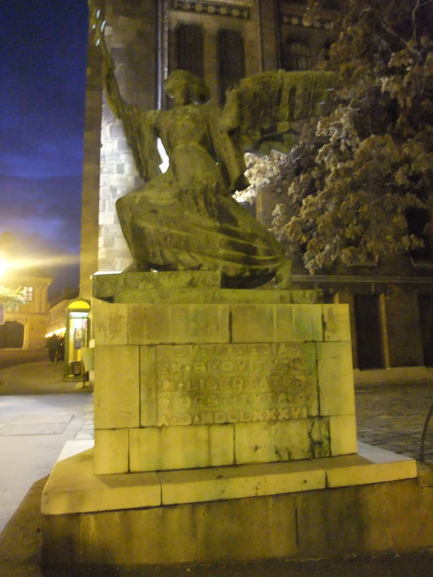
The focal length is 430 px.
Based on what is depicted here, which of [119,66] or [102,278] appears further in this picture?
[119,66]

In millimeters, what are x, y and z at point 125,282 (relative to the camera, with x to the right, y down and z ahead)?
(-762, -54, 3584)

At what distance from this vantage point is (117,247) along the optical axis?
582 inches

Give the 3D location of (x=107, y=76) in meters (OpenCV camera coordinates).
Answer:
(-1.07, -2.09, 4.23)

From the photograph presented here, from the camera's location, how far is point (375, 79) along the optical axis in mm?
10281

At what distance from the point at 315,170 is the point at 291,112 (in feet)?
30.0

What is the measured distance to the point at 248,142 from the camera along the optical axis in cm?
446

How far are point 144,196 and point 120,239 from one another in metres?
11.3

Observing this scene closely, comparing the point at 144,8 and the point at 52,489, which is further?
the point at 144,8

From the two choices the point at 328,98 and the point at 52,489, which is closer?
the point at 52,489

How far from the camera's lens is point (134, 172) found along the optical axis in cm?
1549

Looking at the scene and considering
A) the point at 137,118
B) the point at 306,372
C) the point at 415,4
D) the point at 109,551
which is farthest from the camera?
the point at 415,4

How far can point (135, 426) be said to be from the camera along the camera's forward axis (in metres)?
3.24

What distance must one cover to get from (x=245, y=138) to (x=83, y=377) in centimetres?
1320

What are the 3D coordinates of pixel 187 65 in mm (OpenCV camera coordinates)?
(-1206, -9264, 17797)

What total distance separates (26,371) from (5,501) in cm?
1927

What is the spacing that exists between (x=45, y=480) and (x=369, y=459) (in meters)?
3.50

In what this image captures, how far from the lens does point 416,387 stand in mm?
14086

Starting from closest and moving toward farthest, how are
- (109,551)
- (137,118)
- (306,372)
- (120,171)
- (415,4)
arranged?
(109,551), (306,372), (137,118), (415,4), (120,171)

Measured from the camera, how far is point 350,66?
9.84 m

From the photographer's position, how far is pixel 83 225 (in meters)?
19.0

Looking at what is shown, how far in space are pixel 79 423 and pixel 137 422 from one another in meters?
5.37

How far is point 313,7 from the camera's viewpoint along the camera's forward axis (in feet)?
33.5
